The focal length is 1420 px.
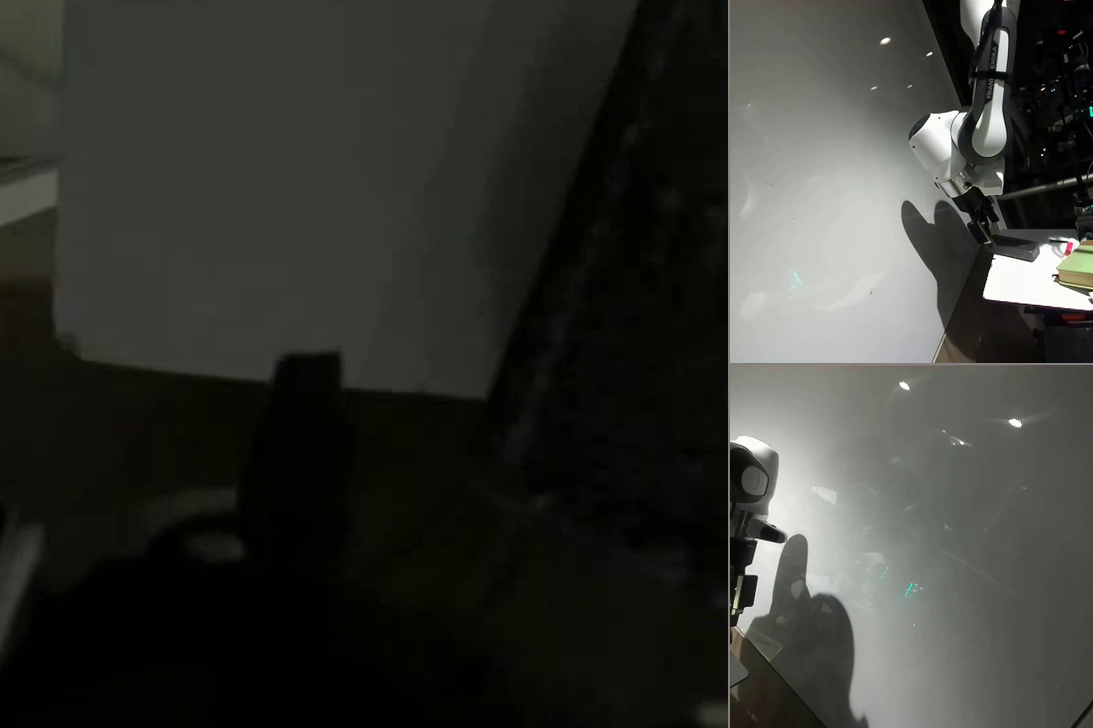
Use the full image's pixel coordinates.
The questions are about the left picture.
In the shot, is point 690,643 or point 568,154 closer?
point 568,154

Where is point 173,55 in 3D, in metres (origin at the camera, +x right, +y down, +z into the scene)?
(-0.032, -0.053, 0.242)

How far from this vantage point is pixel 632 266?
187mm

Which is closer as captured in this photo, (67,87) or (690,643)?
(67,87)

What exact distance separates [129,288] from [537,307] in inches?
3.23

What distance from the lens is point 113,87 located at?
248 millimetres

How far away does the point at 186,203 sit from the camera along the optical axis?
24.2 cm

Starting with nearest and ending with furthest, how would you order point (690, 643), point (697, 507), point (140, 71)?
1. point (697, 507)
2. point (140, 71)
3. point (690, 643)

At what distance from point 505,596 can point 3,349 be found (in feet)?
1.21

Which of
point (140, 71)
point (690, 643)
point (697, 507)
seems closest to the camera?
point (697, 507)

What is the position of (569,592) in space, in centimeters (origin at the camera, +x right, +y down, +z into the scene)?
(7.3, 8.1, 50.5)

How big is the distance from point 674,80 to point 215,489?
435mm

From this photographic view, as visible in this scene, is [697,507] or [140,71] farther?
[140,71]

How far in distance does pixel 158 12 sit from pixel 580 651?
0.30 metres

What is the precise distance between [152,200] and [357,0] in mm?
49

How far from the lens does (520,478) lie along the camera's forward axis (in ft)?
0.64

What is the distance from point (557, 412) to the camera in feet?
0.63

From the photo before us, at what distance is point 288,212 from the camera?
0.23 meters

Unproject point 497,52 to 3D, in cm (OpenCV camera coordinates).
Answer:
(2.1, -4.9, 22.0)

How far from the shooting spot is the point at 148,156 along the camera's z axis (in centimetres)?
24.5

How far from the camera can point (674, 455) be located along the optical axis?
0.19 metres

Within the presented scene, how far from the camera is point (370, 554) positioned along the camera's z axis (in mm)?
542

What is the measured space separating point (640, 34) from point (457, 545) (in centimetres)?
37.6
